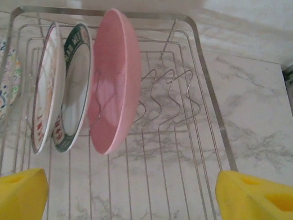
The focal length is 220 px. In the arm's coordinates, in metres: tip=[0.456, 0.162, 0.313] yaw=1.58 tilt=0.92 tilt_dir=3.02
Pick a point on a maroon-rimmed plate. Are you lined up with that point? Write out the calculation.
Maroon-rimmed plate: at (42, 90)
Going straight down, the gripper lands at: (99, 202)
Gap right in the image ≈ -0.108 m
Gap up in the image ≈ 0.166 m
Image right, in the arm's axes = (cos(yaw), sin(yaw)) = (cos(1.58), sin(1.58)) = (-0.009, 1.000)
Image up, in the arm's axes = (-sin(yaw), cos(yaw)) = (-1.000, -0.009)
Move = gap right × image right + gap up × image up = -0.108 × (-0.009, 1.000) + 0.166 × (-1.000, -0.009) = (-0.165, -0.109) m
Target = tip + move = (0.456, 0.162) + (-0.165, -0.109) = (0.291, 0.053) m
Distance to move = √((-0.165)² + (-0.109)²) = 0.198 m
Lined up (within 0.02 m)? 0.198 ≥ 0.02, so no
